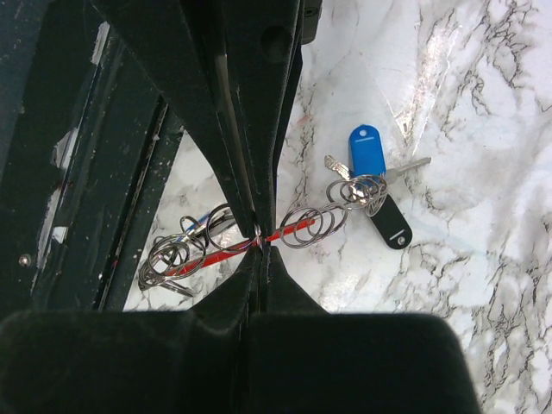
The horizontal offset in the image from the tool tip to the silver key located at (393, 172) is 95 millimeters to the right.
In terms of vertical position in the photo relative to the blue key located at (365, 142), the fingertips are further down.
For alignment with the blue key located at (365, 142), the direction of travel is right.
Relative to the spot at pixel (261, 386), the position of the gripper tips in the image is higher.
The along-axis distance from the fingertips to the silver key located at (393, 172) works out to 106 millimeters.
